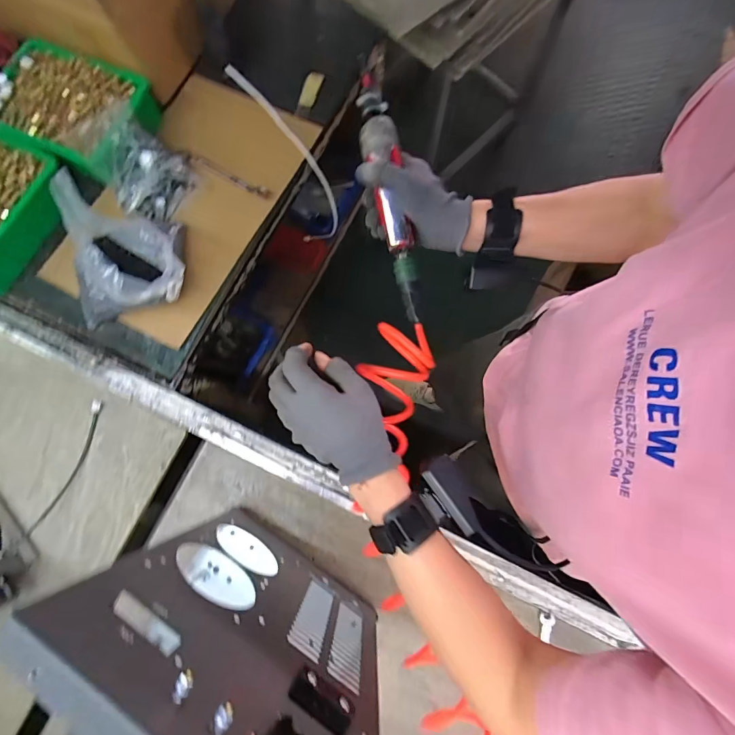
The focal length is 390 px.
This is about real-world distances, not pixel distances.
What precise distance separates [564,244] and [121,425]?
2.200 ft

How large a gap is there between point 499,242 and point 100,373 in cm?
63.5

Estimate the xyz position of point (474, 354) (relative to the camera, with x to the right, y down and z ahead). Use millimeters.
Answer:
(217, -27, 799)

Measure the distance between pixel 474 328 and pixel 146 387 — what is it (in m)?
0.592

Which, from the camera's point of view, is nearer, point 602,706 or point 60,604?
point 602,706

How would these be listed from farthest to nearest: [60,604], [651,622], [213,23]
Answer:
1. [213,23]
2. [60,604]
3. [651,622]

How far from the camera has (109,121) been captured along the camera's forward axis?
612 millimetres

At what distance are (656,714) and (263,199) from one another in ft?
2.410

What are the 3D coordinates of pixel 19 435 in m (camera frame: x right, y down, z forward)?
(-0.542, 0.105, 0.613)

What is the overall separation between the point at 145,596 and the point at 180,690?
0.089 meters

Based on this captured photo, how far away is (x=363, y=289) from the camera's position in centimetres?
115.5

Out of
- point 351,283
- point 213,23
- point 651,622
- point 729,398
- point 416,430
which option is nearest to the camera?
point 729,398

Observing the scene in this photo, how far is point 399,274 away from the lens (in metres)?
0.445

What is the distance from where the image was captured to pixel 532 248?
42.1cm

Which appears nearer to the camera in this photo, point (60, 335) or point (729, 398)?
point (729, 398)

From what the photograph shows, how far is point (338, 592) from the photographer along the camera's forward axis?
1.783 feet

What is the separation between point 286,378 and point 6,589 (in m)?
0.536

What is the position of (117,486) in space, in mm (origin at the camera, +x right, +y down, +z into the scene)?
(-384, 182, 606)

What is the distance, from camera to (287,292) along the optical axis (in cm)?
106.7

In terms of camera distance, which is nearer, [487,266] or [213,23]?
[487,266]

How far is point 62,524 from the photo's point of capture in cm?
58.7

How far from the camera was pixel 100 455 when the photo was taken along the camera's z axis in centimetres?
61.7

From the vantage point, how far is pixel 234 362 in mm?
1021
